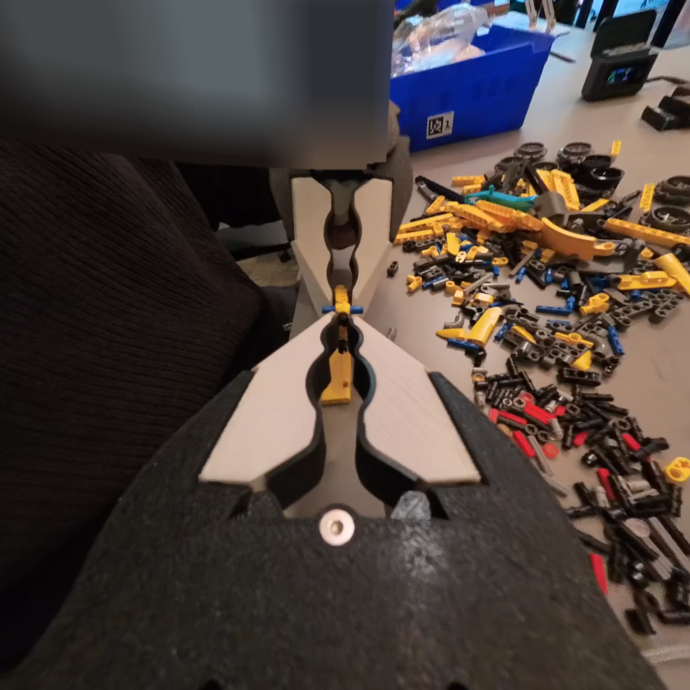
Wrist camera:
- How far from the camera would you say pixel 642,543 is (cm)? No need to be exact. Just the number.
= 14
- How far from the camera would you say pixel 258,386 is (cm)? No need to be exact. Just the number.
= 9
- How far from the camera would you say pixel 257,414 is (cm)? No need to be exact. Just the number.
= 8
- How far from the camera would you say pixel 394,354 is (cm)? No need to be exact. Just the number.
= 10
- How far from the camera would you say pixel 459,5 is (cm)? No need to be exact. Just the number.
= 38
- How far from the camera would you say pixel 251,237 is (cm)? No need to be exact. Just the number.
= 48
